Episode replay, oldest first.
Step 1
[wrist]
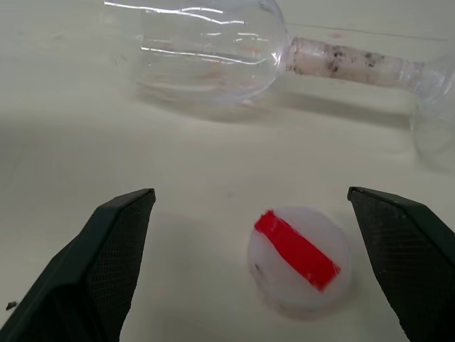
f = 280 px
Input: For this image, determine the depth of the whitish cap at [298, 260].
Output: 9.8 centimeters
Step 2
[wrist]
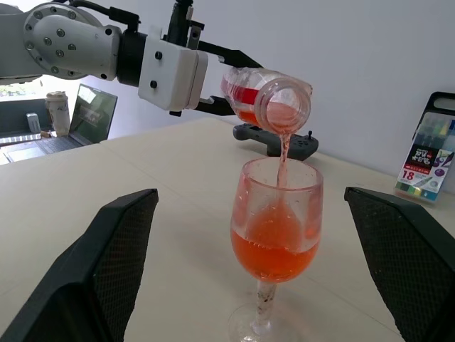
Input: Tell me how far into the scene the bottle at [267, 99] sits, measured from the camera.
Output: 20.0 centimeters
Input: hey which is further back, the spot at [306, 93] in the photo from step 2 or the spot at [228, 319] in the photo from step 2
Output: The spot at [228, 319] in the photo from step 2
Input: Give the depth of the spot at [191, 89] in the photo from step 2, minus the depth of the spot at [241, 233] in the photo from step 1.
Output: 11.0 centimeters
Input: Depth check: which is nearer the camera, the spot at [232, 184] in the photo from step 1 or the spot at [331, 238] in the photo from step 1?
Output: The spot at [331, 238] in the photo from step 1
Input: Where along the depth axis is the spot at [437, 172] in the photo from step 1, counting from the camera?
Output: 13.8 centimeters
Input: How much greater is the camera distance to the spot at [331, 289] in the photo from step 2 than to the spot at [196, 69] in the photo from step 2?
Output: 9.7 centimeters
